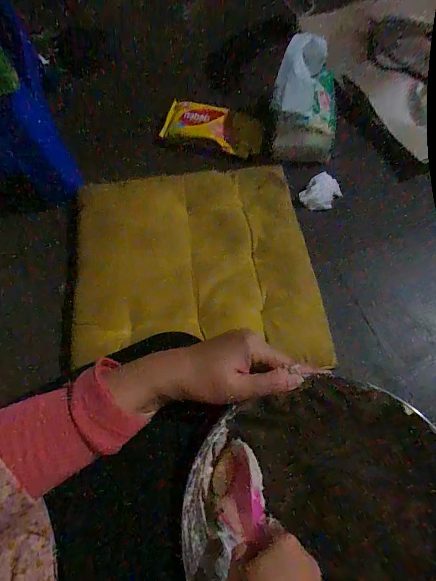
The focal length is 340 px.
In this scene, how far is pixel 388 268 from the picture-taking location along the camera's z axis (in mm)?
552

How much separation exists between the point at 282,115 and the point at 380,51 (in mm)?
244

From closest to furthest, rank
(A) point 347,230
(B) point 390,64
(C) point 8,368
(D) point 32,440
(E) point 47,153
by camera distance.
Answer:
1. (D) point 32,440
2. (E) point 47,153
3. (C) point 8,368
4. (A) point 347,230
5. (B) point 390,64

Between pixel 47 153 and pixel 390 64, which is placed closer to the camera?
pixel 47 153

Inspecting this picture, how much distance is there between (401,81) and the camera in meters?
0.652

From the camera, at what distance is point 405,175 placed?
1.887 ft

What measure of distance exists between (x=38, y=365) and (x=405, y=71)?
815 mm

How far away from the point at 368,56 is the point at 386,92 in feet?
0.251

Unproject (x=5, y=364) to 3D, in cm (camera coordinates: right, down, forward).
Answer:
(-30.0, 10.5, 48.4)

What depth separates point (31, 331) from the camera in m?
0.511

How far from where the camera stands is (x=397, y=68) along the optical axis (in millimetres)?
638

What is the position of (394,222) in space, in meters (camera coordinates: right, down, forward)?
(0.291, -0.112, 0.566)

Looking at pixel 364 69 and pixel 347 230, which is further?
pixel 364 69

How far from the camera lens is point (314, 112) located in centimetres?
57.1

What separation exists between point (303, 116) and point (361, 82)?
0.638 feet

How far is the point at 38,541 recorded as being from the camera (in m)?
0.281

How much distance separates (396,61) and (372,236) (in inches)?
13.56

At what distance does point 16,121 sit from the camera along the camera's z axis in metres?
0.384

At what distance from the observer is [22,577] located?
0.875 feet

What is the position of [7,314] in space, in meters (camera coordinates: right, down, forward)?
(-0.305, 0.035, 0.498)

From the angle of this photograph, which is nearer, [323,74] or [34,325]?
[34,325]

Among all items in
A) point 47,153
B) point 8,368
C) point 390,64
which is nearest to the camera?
point 47,153

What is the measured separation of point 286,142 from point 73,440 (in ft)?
1.815
